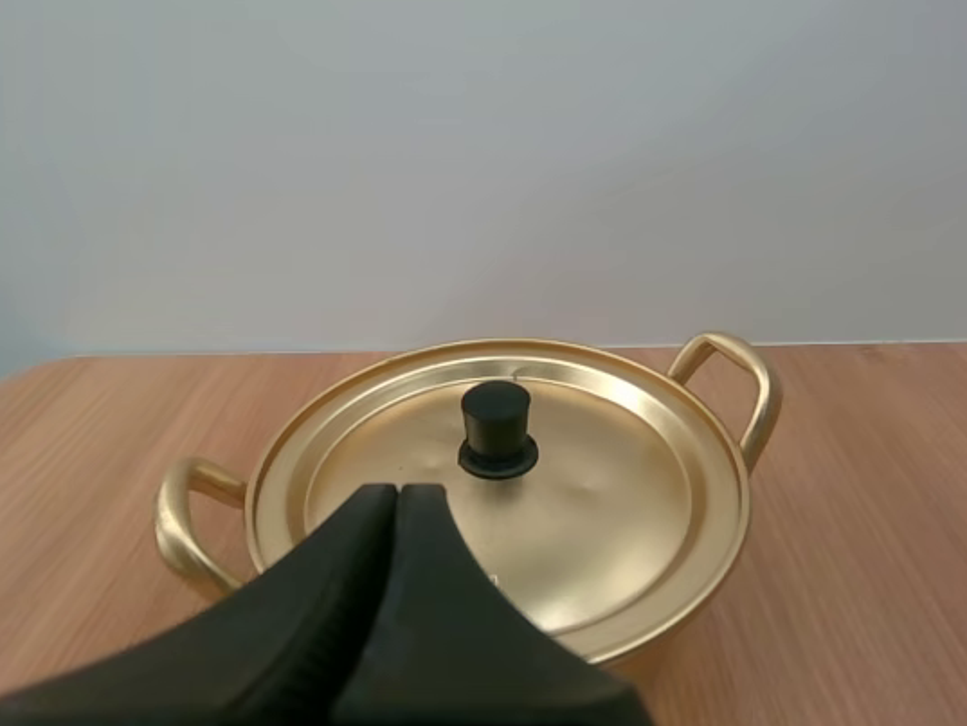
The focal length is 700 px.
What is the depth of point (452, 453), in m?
0.243
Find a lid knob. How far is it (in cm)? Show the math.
Location: (497, 449)
Endpoints: (498, 381), (498, 478)
Span in pixels = 478 − 381 = 97 px
Actual span ≈ 3.2 cm
Depth = focal length × actual span / span in pixels = 700 × 3.2 / 97 = 23.1 cm
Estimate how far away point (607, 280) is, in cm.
41.7
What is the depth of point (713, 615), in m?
0.265
